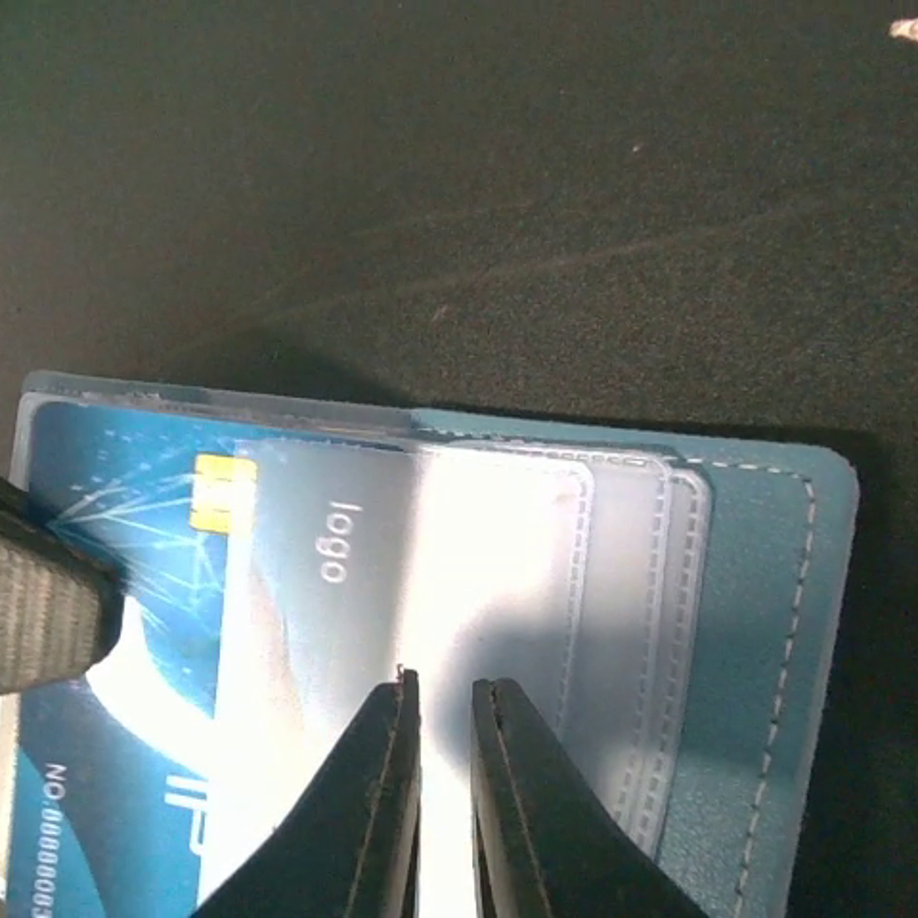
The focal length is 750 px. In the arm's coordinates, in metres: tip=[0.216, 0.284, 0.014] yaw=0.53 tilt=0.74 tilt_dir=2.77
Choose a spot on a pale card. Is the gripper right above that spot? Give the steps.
Pale card: at (339, 574)
Going straight down, the gripper lands at: (452, 720)
Offset right in the picture ≈ -0.015 m
Offset up in the picture ≈ 0.018 m
Picture right, in the arm's axes = (cos(yaw), sin(yaw)) = (cos(0.53), sin(0.53)) = (0.863, 0.506)
Picture up, in the arm's axes = (-sin(yaw), cos(yaw)) = (-0.506, 0.863)
Move = offset right × picture right + offset up × picture up = -0.015 × (0.863, 0.506) + 0.018 × (-0.506, 0.863) = (-0.022, 0.008) m
Target = tip + move = (0.216, 0.284) + (-0.022, 0.008) = (0.194, 0.292) m
Length of the move = √((-0.022)² + 0.008²) = 0.023 m
Lined up (within 0.02 m)? 0.023 ≥ 0.02, so no
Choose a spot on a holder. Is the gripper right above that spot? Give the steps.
Holder: at (760, 651)
Going straight down, the gripper lands at: (452, 720)
Offset right in the picture ≈ 0.037 m
Offset up in the picture ≈ 0.011 m
Picture right, in the arm's axes = (cos(yaw), sin(yaw)) = (cos(0.53), sin(0.53)) = (0.863, 0.506)
Picture up, in the arm's axes = (-sin(yaw), cos(yaw)) = (-0.506, 0.863)
Move = offset right × picture right + offset up × picture up = 0.037 × (0.863, 0.506) + 0.011 × (-0.506, 0.863) = (0.026, 0.028) m
Target = tip + move = (0.216, 0.284) + (0.026, 0.028) = (0.242, 0.312) m
Length of the move = √(0.026² + 0.028²) = 0.038 m
Lined up (within 0.02 m)? 0.038 ≥ 0.02, so no
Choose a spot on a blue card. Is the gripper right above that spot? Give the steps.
Blue card: at (109, 794)
Going straight down, the gripper lands at: (452, 720)
Offset right in the picture ≈ -0.051 m
Offset up in the picture ≈ -0.014 m
Picture right, in the arm's axes = (cos(yaw), sin(yaw)) = (cos(0.53), sin(0.53)) = (0.863, 0.506)
Picture up, in the arm's axes = (-sin(yaw), cos(yaw)) = (-0.506, 0.863)
Move = offset right × picture right + offset up × picture up = -0.051 × (0.863, 0.506) + (-0.014) × (-0.506, 0.863) = (-0.037, -0.038) m
Target = tip + move = (0.216, 0.284) + (-0.037, -0.038) = (0.179, 0.246) m
Length of the move = √((-0.037)² + (-0.038)²) = 0.053 m
Lined up (within 0.02 m)? 0.053 ≥ 0.02, so no
